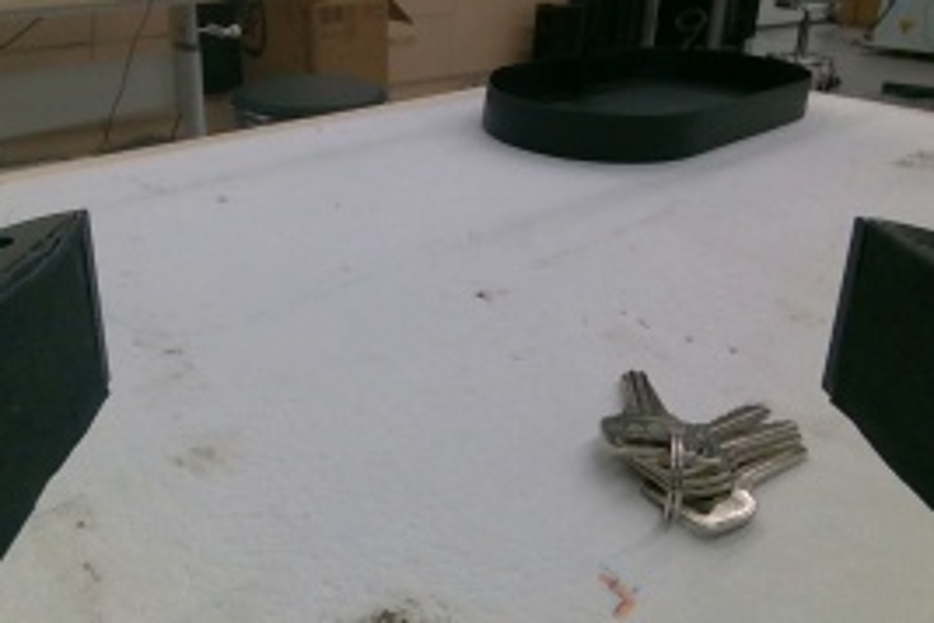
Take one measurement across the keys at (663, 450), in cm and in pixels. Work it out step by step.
Real size ≈ 4.4 cm
Opposite edges: (602, 434), (768, 478)
Apparent size = √((768 − 602)² + (478 − 434)²) = 172 px
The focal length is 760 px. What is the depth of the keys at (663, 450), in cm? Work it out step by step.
Depth = focal length × real size ÷ apparent size = 760 × 4.4 ÷ 172 = 19.4 cm
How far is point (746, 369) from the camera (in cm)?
25.0
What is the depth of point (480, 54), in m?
3.238
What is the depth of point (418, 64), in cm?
301.8
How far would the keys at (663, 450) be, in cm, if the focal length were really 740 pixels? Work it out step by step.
Depth = focal length × real size ÷ apparent size = 740 × 4.4 ÷ 172 = 18.9 cm
